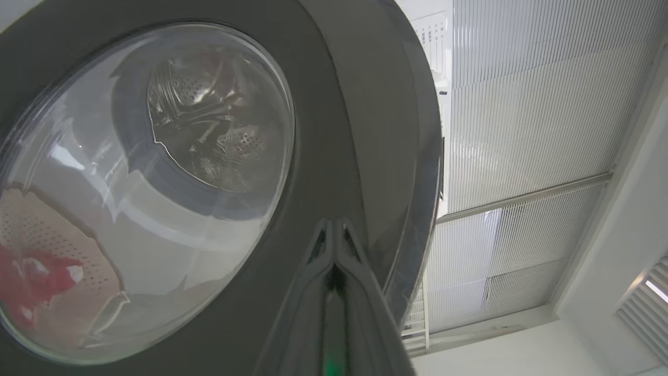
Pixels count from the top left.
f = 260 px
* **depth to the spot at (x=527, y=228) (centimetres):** 181
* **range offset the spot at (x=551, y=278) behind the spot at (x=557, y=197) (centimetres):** 46
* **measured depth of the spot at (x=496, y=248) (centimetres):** 189
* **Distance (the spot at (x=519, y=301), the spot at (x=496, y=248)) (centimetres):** 85
